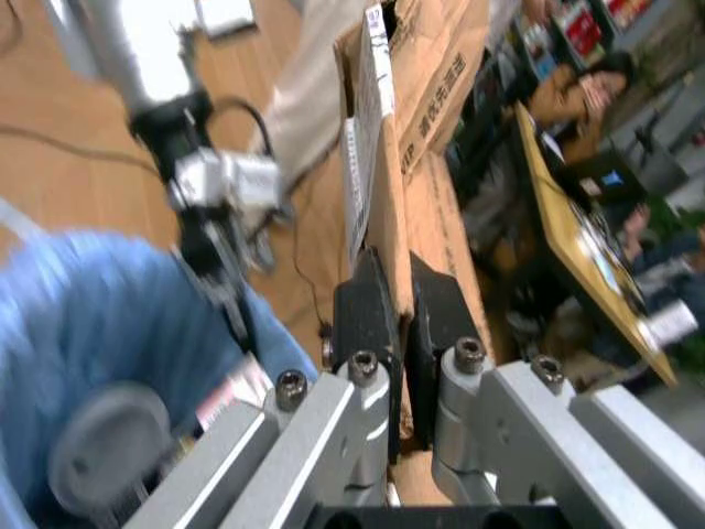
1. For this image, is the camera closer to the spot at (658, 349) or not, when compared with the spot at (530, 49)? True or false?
true
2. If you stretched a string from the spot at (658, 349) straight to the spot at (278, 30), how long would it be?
approx 2.33 metres
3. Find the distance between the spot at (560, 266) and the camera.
About 1.29 metres from the camera.
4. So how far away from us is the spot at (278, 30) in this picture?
Maybe 2.24 metres.
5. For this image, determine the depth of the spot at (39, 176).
It's roughly 1.03 metres from the lens.
